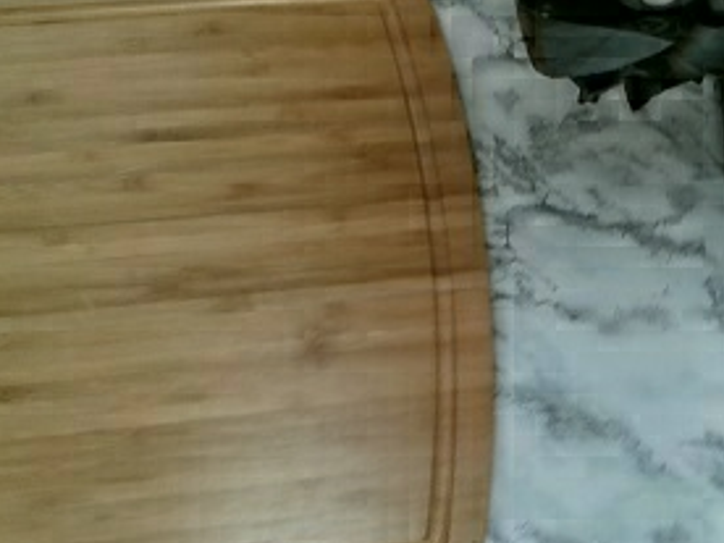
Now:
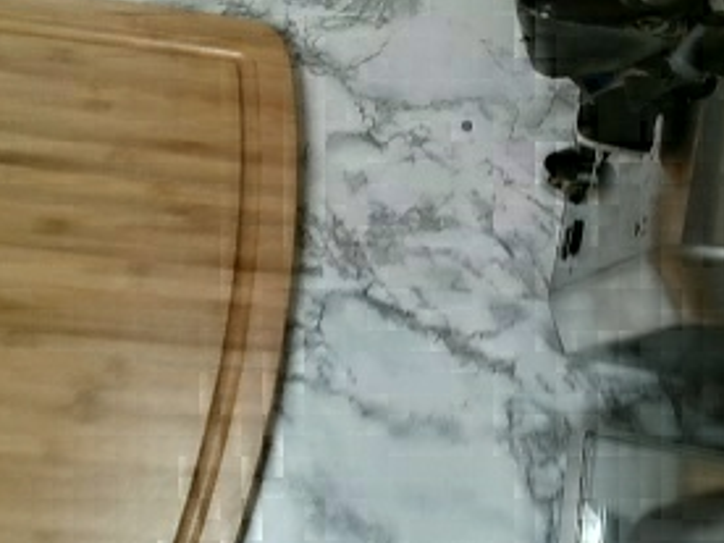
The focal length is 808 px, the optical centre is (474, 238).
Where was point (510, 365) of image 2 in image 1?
[699, 246]
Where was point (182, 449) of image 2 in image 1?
[418, 376]
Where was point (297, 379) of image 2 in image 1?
[501, 296]
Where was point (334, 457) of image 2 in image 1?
[555, 364]
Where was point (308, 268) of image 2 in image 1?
[484, 191]
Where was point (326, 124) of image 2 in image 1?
[467, 52]
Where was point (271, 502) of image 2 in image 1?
[507, 416]
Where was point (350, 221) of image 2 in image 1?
[512, 139]
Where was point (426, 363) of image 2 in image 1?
[618, 259]
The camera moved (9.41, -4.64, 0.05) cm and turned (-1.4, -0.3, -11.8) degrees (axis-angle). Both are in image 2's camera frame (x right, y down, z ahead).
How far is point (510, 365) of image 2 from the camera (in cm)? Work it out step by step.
Same point in image 1: (699, 246)
Lens distortion: small
Without the rotation = (699, 246) rotated by (1.4, 0.3, 11.8) degrees = (699, 273)
Parallax in x = 699 − 510 = 189 px
Pixels from centre = 699 − 474 = 225 px
Depth = (focal length × move right − pixels from centre × move ahead) ÷ parallax = (808 × 9.41 − 225 × 0.05) ÷ 189 = (7603.28 − 11.25) ÷ 189 = 7592.03 ÷ 189 = 40.2 cm
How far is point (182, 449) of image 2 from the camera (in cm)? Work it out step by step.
Same point in image 1: (418, 376)
Lens distortion: small
Without the rotation = (418, 376) rotated by (1.4, 0.3, 11.8) degrees = (398, 342)
Parallax in x = 398 − 182 = 216 px
Pixels from centre = 398 − 474 = -76 px
Depth = (focal length × move right − pixels from centre × move ahead) ÷ parallax = (808 × 9.41 − (-76) × 0.05) ÷ 216 = (7603.28 − (-3.8)) ÷ 216 = 7607.08 ÷ 216 = 35.2 cm
